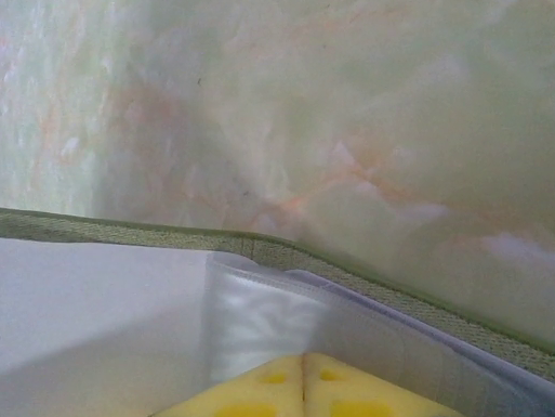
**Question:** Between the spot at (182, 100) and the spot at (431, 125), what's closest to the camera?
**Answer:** The spot at (431, 125)

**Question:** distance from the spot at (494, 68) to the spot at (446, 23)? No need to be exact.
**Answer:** 14 millimetres

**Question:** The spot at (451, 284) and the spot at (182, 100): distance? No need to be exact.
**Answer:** 110 millimetres

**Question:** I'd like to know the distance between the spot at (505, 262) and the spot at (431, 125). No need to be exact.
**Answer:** 29 millimetres

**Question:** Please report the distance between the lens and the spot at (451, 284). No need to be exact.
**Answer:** 80 millimetres

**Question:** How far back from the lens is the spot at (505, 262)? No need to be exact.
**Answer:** 72 millimetres

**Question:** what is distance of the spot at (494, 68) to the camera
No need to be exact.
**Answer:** 72 millimetres

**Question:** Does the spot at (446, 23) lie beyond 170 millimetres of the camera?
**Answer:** No

